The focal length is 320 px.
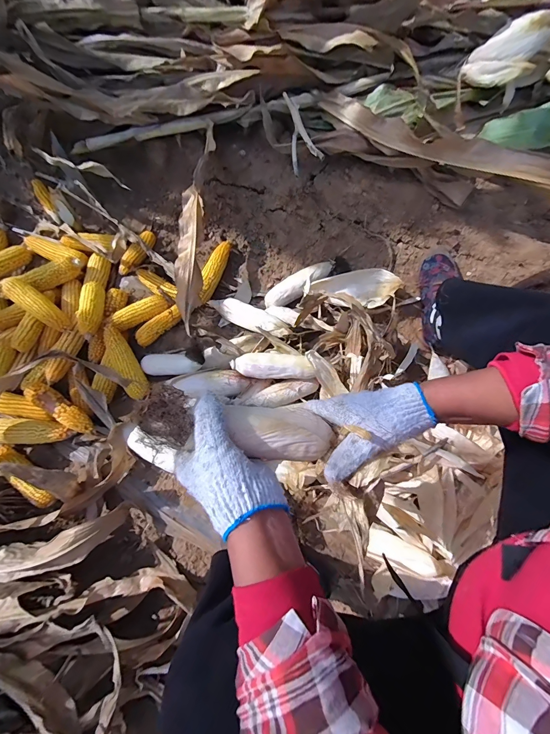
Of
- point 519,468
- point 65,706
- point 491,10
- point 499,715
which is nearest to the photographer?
point 499,715

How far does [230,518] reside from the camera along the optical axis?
0.830 feet

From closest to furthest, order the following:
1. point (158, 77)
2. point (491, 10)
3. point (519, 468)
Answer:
point (519, 468), point (491, 10), point (158, 77)

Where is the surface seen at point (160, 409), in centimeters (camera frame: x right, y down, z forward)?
(-10.5, 3.9, 29.1)

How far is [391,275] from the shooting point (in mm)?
731

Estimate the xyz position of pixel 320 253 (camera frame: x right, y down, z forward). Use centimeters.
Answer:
(12.2, -30.2, 84.5)

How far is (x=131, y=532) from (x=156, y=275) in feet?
2.095

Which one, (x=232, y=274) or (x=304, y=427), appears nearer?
(x=304, y=427)

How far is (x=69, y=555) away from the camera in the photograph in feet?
2.012

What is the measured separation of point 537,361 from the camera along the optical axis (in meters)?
0.295

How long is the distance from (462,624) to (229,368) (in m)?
0.561

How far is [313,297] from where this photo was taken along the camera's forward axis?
710 millimetres

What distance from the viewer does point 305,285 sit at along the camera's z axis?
2.604 ft

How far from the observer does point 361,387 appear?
626mm

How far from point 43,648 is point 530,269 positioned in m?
1.261

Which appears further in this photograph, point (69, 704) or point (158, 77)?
point (158, 77)

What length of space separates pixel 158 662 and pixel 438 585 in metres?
0.558

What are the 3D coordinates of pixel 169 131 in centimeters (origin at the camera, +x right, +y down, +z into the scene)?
(-27.0, -60.2, 81.4)

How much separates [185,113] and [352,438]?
89.0 centimetres

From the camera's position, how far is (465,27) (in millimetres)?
725

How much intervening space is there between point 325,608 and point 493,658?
11.4 centimetres

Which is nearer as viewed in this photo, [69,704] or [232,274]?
[69,704]

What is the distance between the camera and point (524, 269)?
742mm
